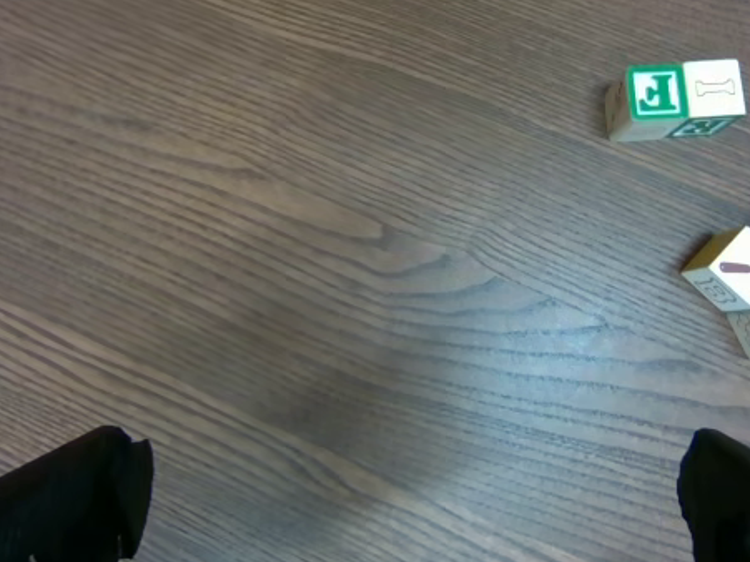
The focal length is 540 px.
Q1. Side offset from my fingertips to the pale wooden cube @ <737, 268> in centimetres? Return JSON. Positive means left.
A1. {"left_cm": -17.0}

Q2. Would moving the gripper 7.6 centimetres in its pointing direction leave it still before the pale wooden cube @ <737, 268>? Return JSON.
A2. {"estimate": true}

